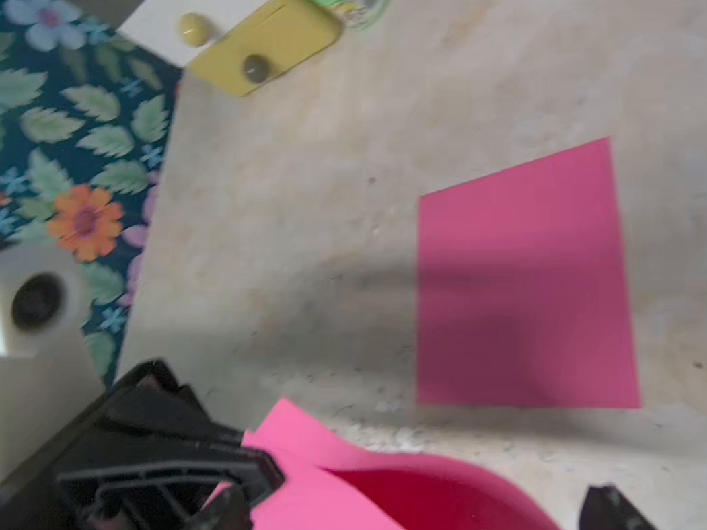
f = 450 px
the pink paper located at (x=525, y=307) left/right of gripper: Right
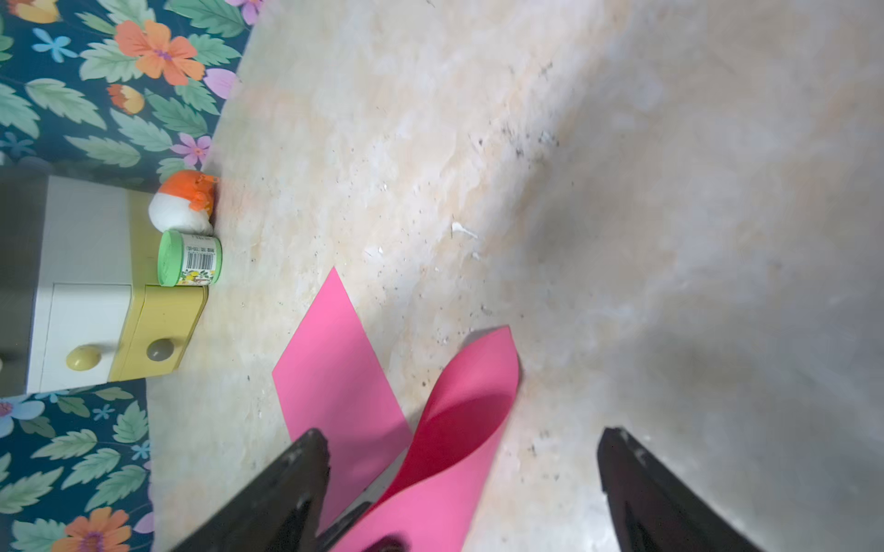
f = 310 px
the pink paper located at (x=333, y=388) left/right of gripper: Left
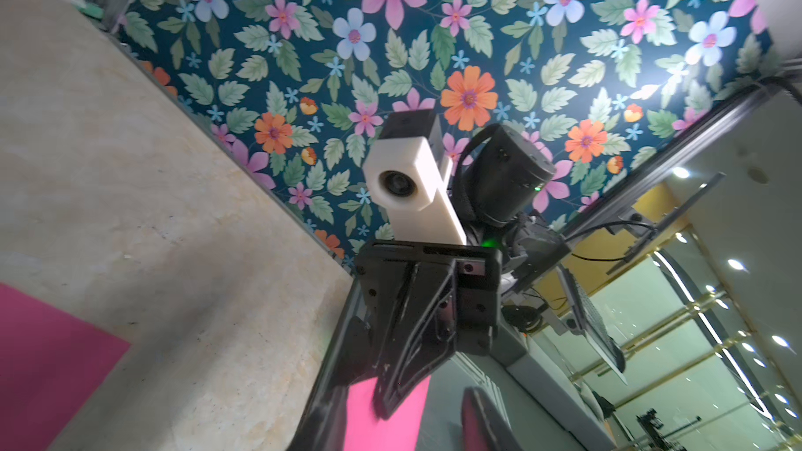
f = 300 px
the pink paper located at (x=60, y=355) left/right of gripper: Left
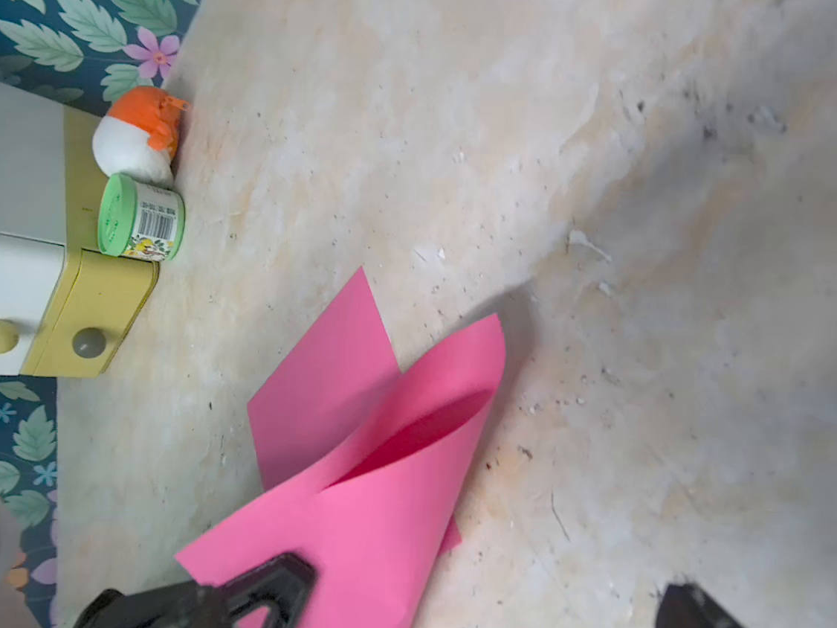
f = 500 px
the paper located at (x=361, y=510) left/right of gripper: Left
